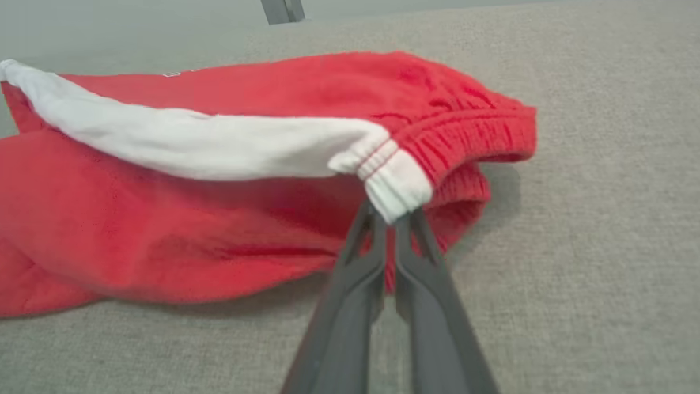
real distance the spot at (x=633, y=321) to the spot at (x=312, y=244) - 0.118 m
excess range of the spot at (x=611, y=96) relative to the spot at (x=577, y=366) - 0.083 m
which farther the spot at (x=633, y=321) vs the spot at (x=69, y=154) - The spot at (x=69, y=154)
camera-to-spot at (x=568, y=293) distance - 0.137 m
